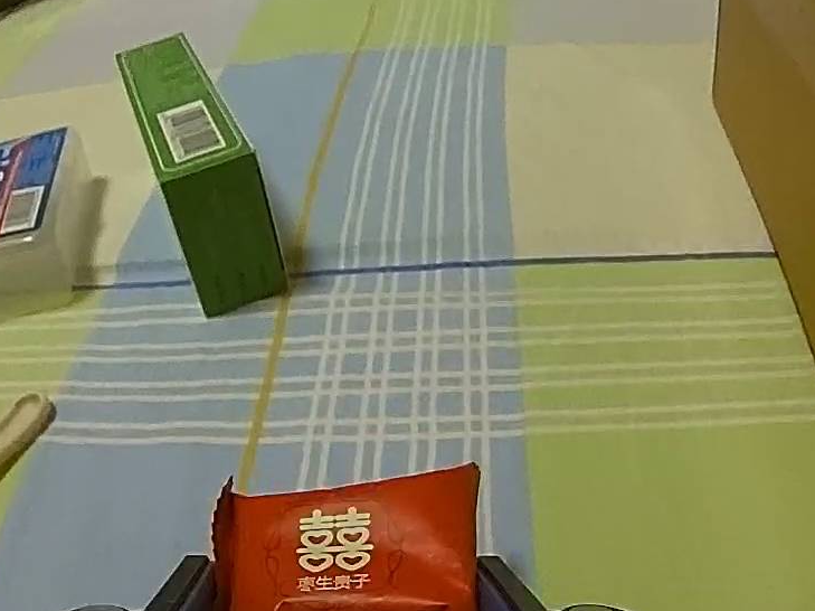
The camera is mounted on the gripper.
Question: need width of the green box at [206, 163]
Answer: About 0.030 m.

Question: Please compare the red candy packet and the green box at [206, 163] and say which is nearer to the camera.
Answer: The red candy packet.

Question: How much distance lies between the green box at [206, 163] and the red candy packet at [354, 577], point to point?
Answer: About 0.149 m.

